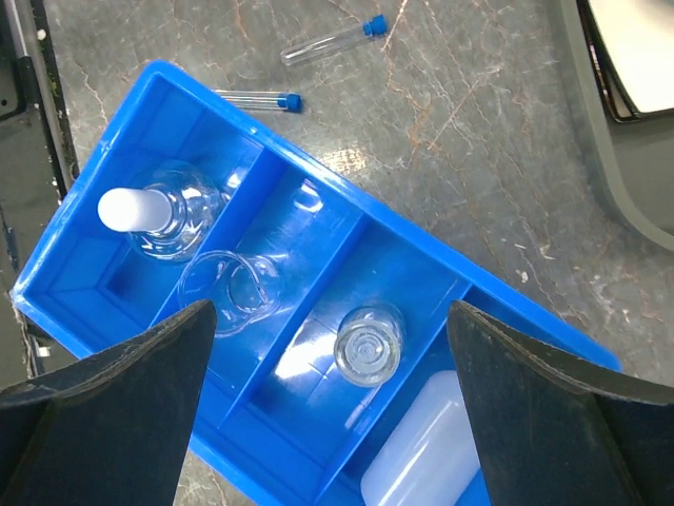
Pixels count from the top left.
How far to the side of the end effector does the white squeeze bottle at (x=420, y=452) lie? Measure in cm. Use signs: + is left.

-5.8

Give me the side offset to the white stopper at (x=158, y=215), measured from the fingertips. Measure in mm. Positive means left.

114

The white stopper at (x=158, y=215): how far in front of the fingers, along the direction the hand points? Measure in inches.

4.5

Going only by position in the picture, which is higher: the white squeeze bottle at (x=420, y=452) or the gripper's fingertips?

the gripper's fingertips

